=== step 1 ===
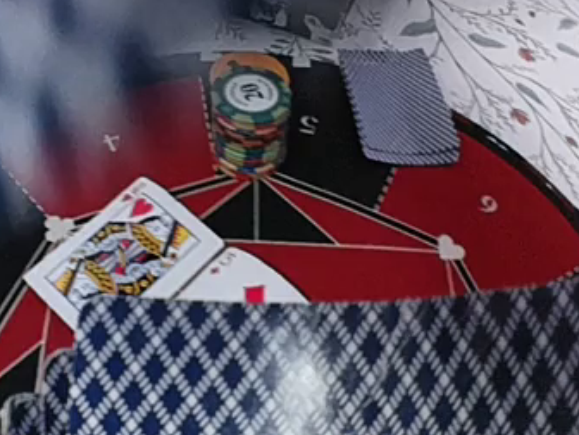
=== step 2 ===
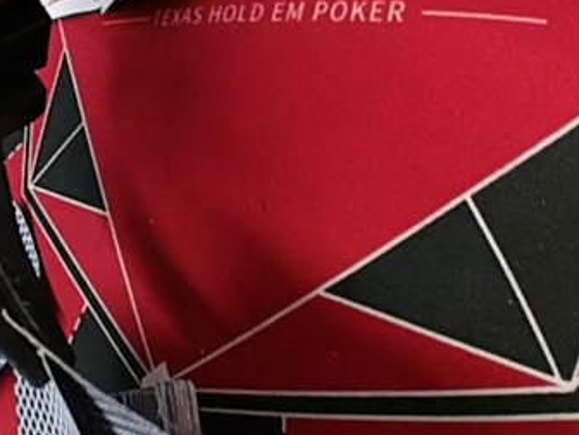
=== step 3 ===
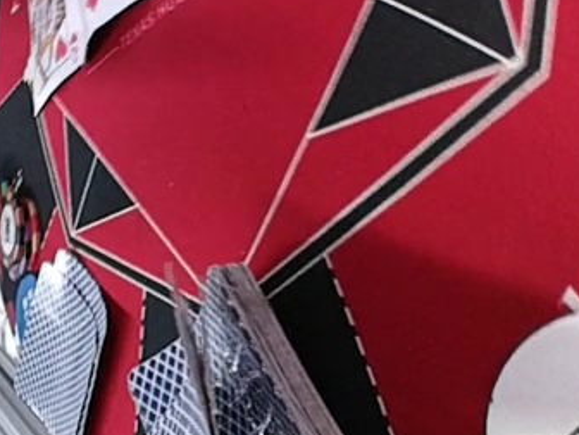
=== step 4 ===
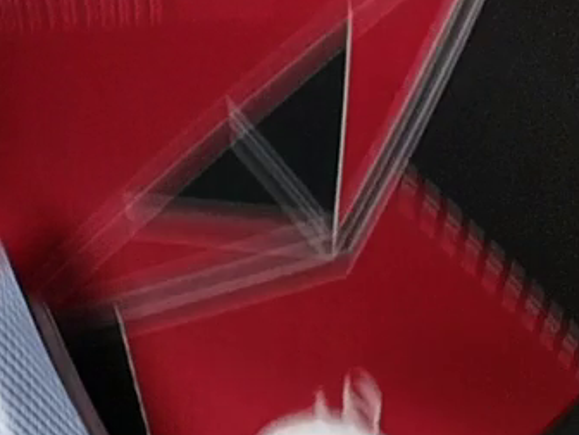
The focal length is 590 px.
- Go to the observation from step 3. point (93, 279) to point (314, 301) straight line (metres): 0.12
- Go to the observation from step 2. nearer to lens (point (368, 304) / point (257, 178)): point (368, 304)
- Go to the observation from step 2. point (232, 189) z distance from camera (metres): 0.15
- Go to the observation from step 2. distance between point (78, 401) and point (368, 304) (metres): 0.08
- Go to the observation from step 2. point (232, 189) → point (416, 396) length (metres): 0.07
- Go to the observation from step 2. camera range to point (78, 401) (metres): 0.13
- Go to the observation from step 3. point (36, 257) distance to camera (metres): 0.28
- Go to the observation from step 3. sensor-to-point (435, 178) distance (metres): 0.12
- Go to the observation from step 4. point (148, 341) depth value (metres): 0.16
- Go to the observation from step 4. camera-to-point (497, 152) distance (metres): 0.15
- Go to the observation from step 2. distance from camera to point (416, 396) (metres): 0.11
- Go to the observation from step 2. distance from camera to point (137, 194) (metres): 0.18
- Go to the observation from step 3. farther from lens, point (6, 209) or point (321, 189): point (6, 209)
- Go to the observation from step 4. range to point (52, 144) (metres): 0.16
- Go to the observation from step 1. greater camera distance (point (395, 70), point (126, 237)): point (395, 70)
